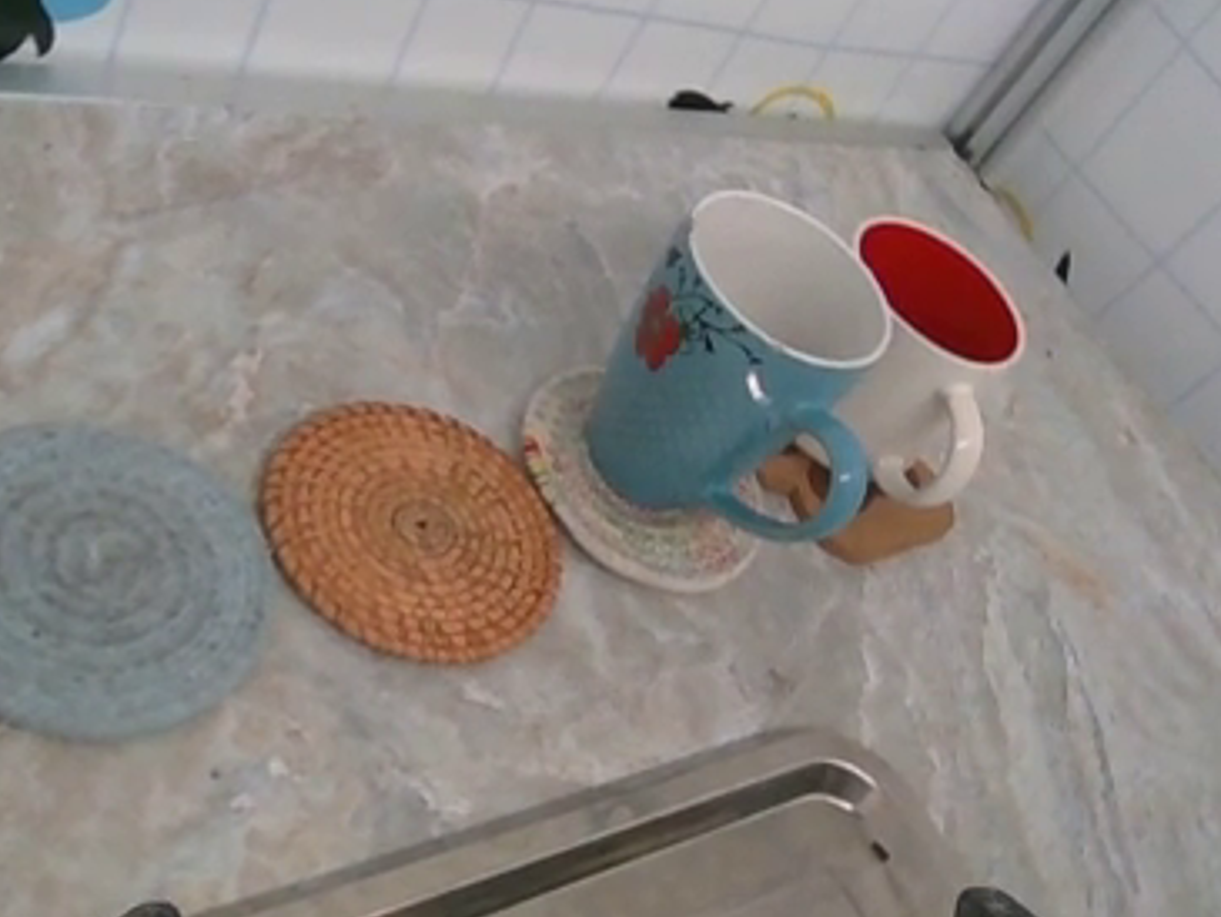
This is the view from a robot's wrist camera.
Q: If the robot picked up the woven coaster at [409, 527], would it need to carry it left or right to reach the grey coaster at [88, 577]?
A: left
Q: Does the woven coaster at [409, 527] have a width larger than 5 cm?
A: Yes.
